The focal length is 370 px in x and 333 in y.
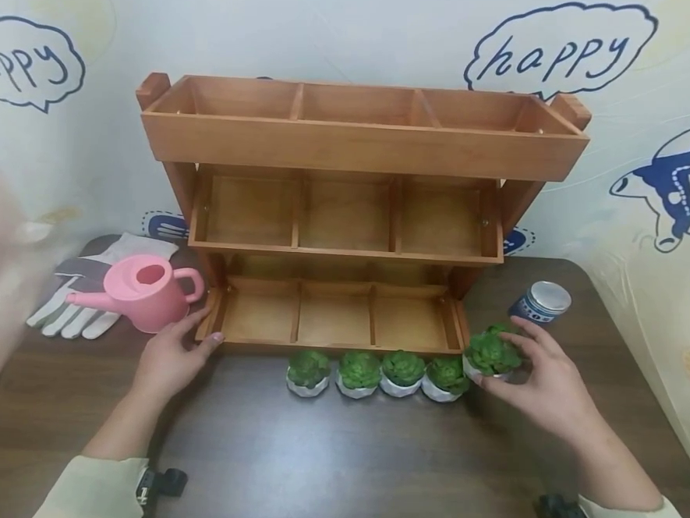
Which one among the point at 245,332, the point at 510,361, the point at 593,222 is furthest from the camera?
the point at 593,222

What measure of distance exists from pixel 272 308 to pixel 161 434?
10.46 inches

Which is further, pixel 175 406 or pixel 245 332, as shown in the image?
pixel 245 332

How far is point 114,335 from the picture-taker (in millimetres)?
596

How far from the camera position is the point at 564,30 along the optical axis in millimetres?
397

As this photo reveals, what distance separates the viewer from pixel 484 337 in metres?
0.512

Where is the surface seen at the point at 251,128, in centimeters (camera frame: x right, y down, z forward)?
(-8.3, -12.8, 31.8)

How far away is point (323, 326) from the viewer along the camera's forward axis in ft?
2.085

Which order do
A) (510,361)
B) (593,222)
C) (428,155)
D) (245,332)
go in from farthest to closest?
(593,222), (245,332), (510,361), (428,155)

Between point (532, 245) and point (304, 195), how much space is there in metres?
0.487

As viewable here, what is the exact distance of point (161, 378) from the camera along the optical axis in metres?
0.446

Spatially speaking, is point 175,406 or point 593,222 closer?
point 175,406

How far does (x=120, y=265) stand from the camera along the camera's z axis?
542mm

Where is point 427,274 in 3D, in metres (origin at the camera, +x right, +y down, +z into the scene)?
(0.162, 0.034, 0.733)

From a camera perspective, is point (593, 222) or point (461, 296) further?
point (593, 222)

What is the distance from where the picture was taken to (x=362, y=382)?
0.521 meters

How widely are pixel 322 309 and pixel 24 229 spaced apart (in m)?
0.524

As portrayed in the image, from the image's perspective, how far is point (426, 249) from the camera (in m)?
0.528

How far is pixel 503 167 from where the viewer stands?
13.60 inches

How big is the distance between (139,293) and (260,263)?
0.792ft

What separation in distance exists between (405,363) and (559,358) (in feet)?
0.629

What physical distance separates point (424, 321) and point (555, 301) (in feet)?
0.676

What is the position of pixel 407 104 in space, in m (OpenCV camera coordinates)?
(0.071, -0.196, 0.424)
